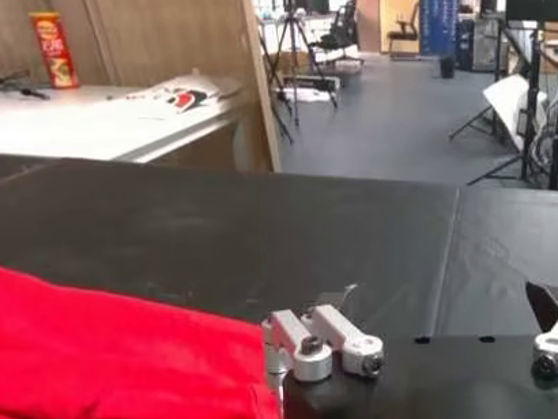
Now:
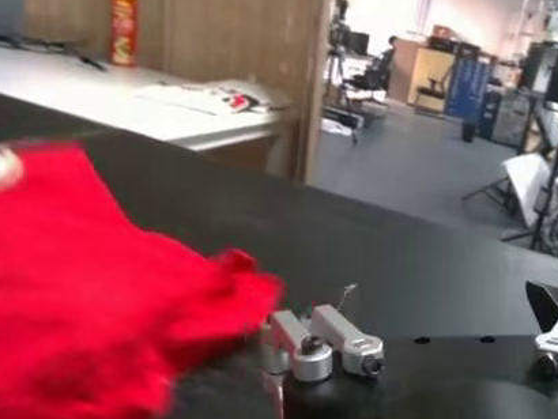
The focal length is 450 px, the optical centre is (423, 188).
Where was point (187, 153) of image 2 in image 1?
[130, 167]
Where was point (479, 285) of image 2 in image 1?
[417, 233]
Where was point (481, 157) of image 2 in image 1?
[463, 90]
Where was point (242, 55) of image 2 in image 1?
[184, 48]
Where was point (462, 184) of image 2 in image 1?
[449, 122]
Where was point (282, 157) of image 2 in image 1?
[246, 143]
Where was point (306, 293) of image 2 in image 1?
[245, 280]
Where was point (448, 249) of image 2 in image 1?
[390, 204]
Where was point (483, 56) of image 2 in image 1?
out of view
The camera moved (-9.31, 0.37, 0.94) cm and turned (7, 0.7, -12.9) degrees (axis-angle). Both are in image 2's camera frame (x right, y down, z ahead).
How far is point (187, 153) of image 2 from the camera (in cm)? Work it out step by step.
In image 1: (130, 167)
Lens distortion: small
Corrected for the turn = (130, 167) rotated by (-7, -0.7, 12.9) degrees = (130, 156)
Shift in x = 130 − 187 = -57 px
Pixels from centre = 130 − 423 = -293 px
Depth = (focal length × move right − pixels from centre × move ahead) / shift = (450 × (-9.31) − (-293) × 0.94) / (-57) = (-4189.5 − (-275.42)) / (-57) = -3914.08 / (-57) = 68.7 cm
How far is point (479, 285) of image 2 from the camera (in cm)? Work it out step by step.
In image 1: (417, 233)
Lens distortion: small
Corrected for the turn = (417, 233) rotated by (-7, -0.7, 12.9) degrees = (395, 286)
Shift in x = 395 − 479 = -84 px
Pixels from centre = 395 − 423 = -28 px
Depth = (focal length × move right − pixels from centre × move ahead) / shift = (450 × (-9.31) − (-28) × 0.94) / (-84) = (-4189.5 − (-26.32)) / (-84) = -4163.18 / (-84) = 49.6 cm
